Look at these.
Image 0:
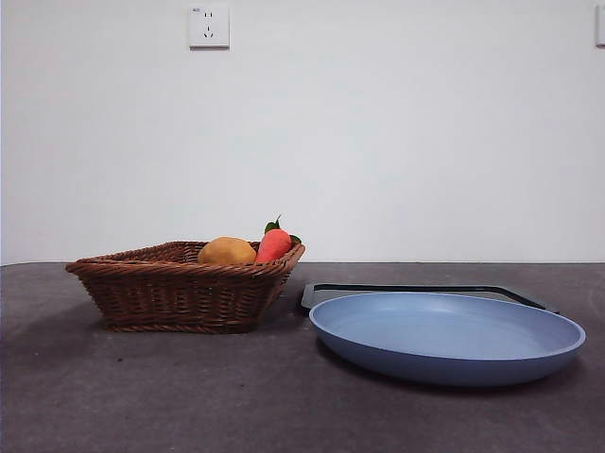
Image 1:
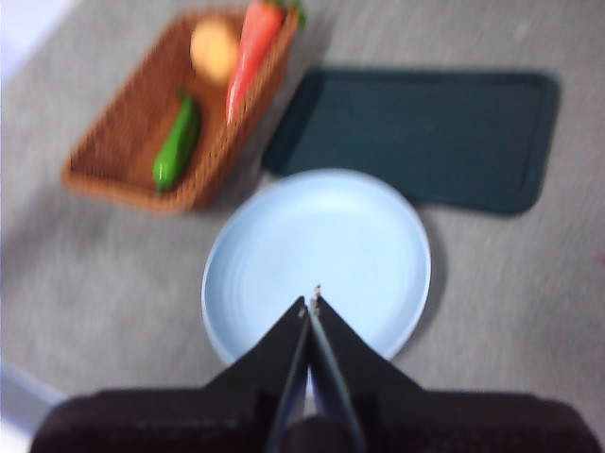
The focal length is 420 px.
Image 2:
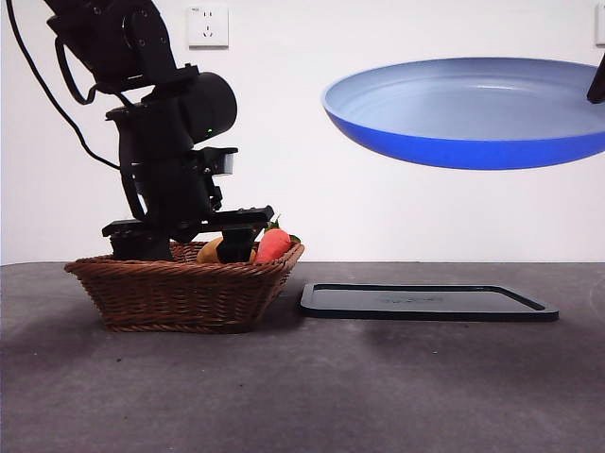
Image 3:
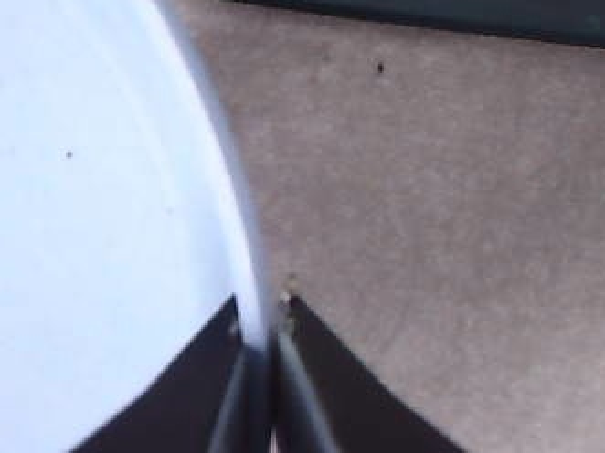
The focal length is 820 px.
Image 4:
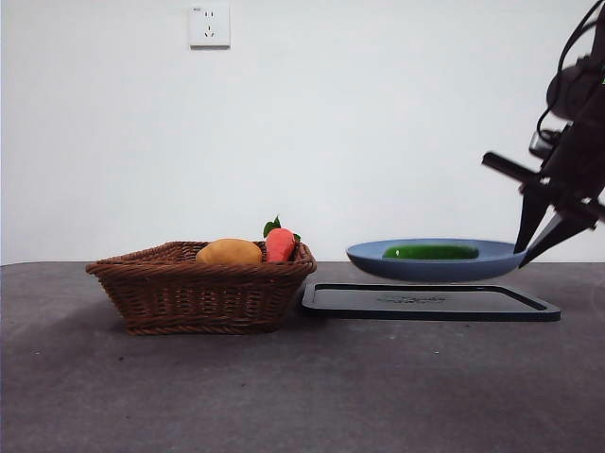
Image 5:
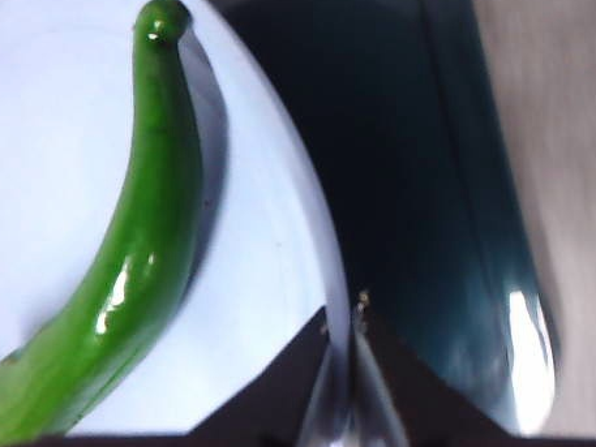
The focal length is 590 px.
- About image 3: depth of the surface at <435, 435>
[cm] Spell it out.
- Nine centimetres.
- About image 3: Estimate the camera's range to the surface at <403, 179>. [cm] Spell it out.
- Thirty-two centimetres.
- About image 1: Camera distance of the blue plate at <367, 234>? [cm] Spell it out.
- Thirty-eight centimetres.
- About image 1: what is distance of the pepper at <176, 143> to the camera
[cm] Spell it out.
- Forty-seven centimetres.
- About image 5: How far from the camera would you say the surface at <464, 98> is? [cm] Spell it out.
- Sixteen centimetres.
